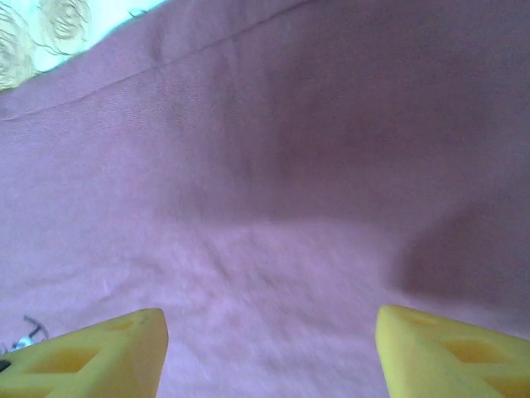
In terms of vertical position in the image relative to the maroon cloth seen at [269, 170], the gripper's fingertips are further down.
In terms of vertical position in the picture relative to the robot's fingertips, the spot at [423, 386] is further down.
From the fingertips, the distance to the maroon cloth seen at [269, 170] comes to 5 centimeters.
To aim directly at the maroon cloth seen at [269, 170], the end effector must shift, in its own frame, up.
